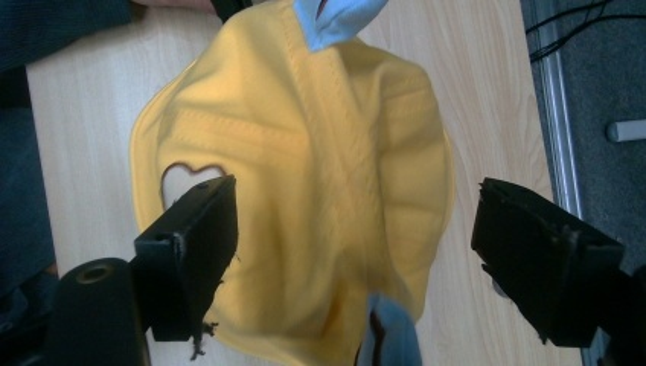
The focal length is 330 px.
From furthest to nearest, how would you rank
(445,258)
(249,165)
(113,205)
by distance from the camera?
(445,258) > (113,205) > (249,165)

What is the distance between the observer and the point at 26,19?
12.09 inches

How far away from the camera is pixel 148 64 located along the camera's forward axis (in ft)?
1.187

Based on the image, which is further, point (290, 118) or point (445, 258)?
point (445, 258)

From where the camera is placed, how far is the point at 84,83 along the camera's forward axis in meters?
0.351

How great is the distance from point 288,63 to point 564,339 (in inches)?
5.54

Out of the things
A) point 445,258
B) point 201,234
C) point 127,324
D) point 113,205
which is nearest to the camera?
point 127,324

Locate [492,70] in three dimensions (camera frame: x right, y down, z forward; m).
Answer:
(0.226, -0.148, 0.436)

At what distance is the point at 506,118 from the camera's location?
437 millimetres

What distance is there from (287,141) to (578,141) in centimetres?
138.7

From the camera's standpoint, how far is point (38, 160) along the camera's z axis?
14.41 inches

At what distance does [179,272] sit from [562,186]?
139.8cm

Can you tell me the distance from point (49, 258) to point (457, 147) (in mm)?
516

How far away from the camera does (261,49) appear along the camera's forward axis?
0.156m

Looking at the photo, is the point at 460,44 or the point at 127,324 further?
the point at 460,44

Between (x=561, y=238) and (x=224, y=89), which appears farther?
(x=224, y=89)

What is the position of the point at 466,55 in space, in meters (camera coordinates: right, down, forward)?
(0.189, -0.166, 0.430)

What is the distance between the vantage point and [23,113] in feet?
1.284

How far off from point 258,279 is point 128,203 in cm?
27.7

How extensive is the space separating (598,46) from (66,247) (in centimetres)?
163.8

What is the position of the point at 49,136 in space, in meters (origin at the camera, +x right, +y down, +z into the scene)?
(-0.287, -0.049, 0.346)

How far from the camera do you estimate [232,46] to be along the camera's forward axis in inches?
6.17

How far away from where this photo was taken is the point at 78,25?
33.0 centimetres
